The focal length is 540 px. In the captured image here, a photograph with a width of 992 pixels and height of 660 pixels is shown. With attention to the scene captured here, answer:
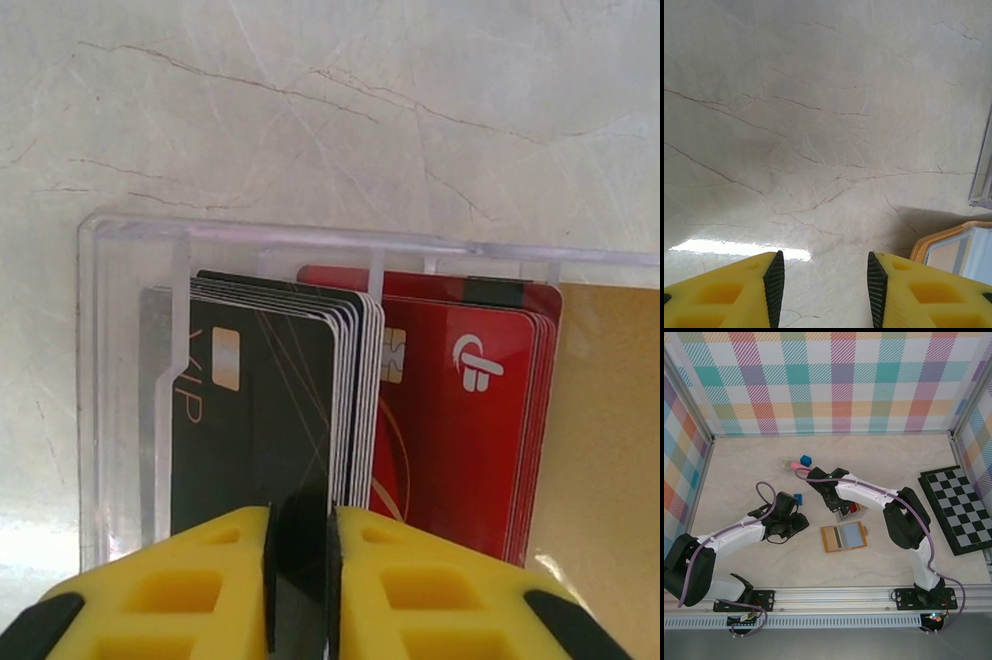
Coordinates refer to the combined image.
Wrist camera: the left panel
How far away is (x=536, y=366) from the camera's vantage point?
0.346 feet

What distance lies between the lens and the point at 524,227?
16.8 cm

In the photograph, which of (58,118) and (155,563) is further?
(58,118)

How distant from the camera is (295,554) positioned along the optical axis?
3.57 inches

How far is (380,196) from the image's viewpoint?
5.83 inches

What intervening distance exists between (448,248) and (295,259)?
1.83 inches

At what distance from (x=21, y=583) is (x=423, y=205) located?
0.475ft

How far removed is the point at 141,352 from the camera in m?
0.13

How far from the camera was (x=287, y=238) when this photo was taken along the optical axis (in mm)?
140

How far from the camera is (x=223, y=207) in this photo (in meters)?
0.13

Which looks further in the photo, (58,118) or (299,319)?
(58,118)

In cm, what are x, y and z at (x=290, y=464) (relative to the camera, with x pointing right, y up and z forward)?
(-0.7, -2.3, 9.1)

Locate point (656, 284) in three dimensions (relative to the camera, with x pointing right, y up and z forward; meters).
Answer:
(0.112, 0.015, 0.193)

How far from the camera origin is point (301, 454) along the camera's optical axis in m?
0.09

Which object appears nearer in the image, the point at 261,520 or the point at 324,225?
the point at 261,520

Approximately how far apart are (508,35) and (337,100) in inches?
2.22

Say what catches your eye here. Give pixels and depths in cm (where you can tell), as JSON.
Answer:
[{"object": "clear tray", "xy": [119, 343]}, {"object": "credit cards", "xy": [464, 413], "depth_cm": 11.1}]

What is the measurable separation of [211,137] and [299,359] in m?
0.07
